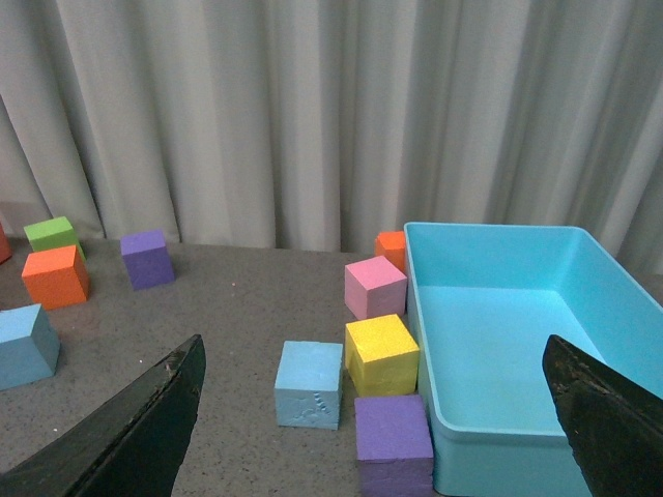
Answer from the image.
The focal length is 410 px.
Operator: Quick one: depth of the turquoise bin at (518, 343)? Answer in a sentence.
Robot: The distance from the camera to the turquoise bin at (518, 343) is 50.6 centimetres.
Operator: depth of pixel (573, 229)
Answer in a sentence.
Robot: The range from the camera to pixel (573, 229) is 55.9 centimetres.
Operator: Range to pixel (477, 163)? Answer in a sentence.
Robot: From the viewpoint of this photo, pixel (477, 163) is 62.7 centimetres away.
